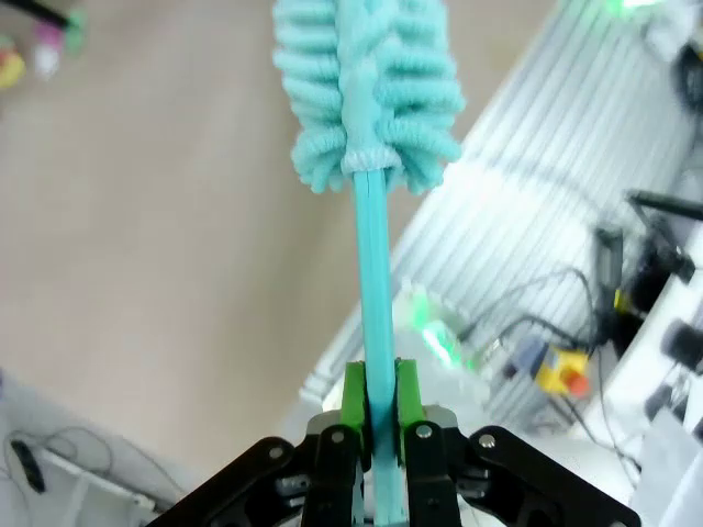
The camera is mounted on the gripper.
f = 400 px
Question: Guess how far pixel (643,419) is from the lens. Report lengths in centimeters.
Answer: 56.1 cm, roughly.

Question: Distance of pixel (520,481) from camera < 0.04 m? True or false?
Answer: False

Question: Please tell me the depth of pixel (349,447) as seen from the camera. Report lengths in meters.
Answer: I'd estimate 0.101 m.

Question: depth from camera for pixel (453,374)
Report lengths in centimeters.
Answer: The camera is 49.1 cm from pixel (453,374).

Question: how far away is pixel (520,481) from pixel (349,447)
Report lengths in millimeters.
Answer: Around 46 mm, point to point.

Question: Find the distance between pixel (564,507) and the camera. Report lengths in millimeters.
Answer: Approximately 73 mm.

